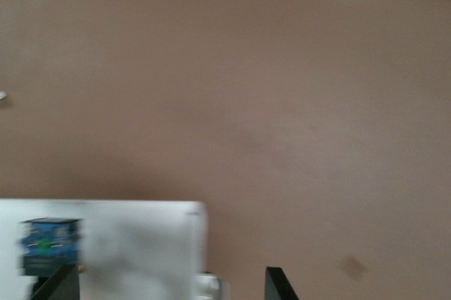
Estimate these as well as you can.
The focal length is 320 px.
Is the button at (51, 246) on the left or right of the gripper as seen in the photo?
left
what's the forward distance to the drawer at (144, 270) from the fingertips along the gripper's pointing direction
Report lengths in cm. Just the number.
8.4
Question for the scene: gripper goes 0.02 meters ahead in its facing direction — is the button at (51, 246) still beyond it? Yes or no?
yes
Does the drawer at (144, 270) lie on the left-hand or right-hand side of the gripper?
left
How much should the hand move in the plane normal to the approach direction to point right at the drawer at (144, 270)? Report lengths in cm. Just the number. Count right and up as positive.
[-2.9, -4.1]
